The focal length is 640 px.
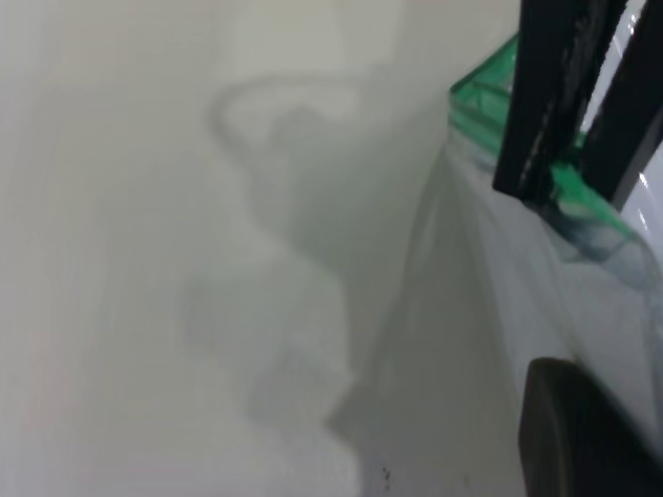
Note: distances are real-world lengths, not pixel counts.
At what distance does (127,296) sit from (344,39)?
15.4cm

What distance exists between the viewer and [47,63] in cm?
29.8

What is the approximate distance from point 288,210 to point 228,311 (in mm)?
51

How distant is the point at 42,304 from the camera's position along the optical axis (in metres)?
0.258

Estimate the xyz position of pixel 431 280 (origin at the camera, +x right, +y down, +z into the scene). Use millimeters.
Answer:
(42, 13, 268)

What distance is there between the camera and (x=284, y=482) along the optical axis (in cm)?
23.3

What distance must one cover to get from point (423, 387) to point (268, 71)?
159mm

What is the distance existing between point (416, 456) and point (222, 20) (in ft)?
0.704

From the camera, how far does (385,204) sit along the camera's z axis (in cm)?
28.2

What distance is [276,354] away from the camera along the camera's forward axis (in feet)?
0.829

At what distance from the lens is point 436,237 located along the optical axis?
27.5cm

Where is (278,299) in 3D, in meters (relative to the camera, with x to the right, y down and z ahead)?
(-0.021, 0.021, 0.262)

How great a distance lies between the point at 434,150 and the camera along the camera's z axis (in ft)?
0.958

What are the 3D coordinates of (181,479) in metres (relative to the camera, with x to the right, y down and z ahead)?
(-0.054, 0.083, 0.233)

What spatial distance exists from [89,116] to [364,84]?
124mm

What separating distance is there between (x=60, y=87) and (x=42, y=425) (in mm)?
149

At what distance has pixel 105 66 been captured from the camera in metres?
0.298

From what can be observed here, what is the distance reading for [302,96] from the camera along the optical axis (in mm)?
297
